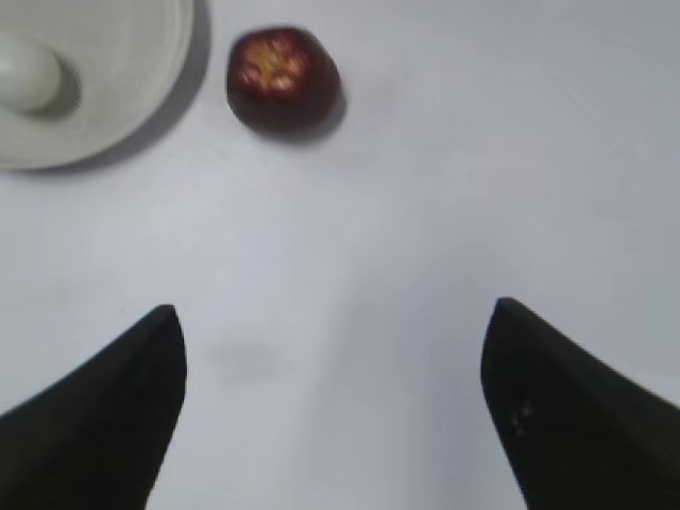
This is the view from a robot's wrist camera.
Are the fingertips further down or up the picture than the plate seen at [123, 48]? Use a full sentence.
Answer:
The fingertips are further down in the picture.
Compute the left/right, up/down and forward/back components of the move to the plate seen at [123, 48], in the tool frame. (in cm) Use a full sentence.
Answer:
Shift 12.5 cm to the left, 4.5 cm up and 24.1 cm forward.
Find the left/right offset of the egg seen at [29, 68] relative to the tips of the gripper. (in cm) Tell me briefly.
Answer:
It comes to 16.8 cm to the left.
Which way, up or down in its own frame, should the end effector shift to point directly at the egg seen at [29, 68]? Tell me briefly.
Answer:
Go up.
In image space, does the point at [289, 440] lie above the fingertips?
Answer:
No.
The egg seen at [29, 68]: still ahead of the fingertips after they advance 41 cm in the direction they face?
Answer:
no
